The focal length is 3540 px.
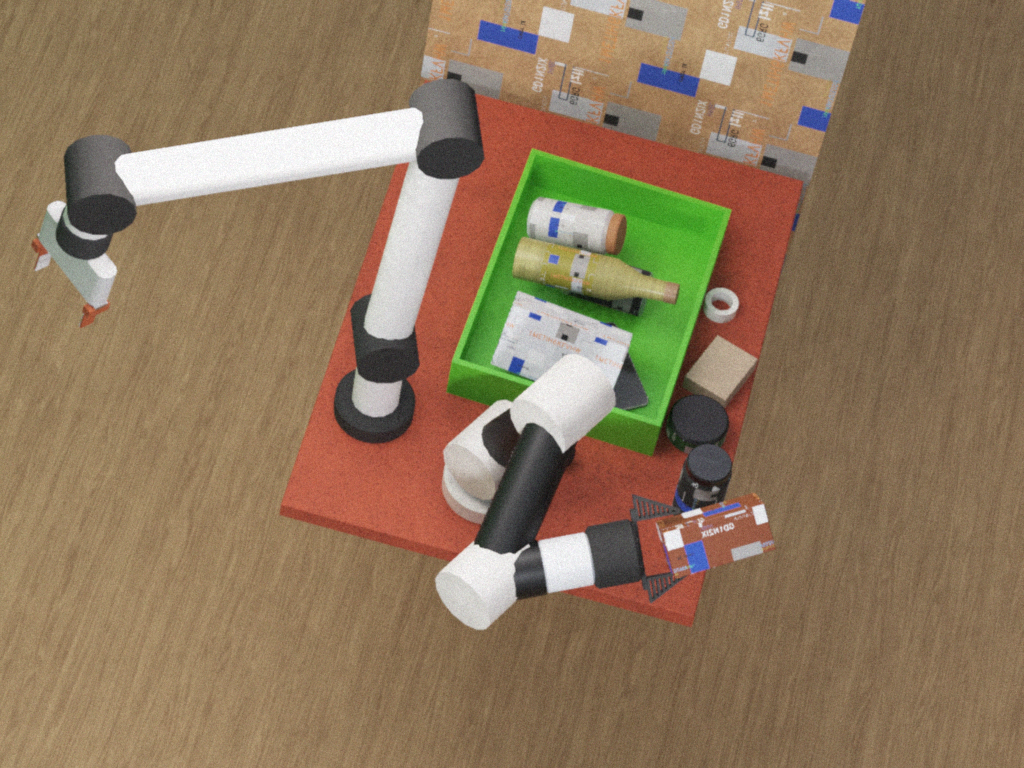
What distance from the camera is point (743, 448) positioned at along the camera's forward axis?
237.84 inches

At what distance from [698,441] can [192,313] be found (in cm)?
143.2

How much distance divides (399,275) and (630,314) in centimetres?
55.3

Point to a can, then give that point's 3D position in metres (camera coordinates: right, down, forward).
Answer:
[696,423], at (0.256, 0.055, 4.911)

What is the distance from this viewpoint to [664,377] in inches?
196.39

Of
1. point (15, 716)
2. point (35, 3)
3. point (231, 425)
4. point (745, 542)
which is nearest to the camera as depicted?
point (745, 542)

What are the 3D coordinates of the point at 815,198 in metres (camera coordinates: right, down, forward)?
(0.545, -0.333, 6.369)

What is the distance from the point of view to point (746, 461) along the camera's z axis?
602.7 centimetres

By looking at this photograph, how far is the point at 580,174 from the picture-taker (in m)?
5.102

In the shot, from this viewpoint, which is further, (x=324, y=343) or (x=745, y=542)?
(x=324, y=343)

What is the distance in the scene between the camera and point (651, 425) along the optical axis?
485.5cm

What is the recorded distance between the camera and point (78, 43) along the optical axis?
6.368m

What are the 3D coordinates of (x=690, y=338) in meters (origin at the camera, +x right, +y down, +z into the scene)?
(0.253, -0.064, 5.021)

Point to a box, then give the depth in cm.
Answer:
(715, 535), 454.0 cm

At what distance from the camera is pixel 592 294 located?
16.240ft

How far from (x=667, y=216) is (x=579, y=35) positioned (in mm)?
291

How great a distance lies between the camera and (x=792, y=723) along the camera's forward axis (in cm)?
574.6

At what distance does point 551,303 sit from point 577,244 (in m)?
0.123

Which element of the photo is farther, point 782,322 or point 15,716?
point 782,322
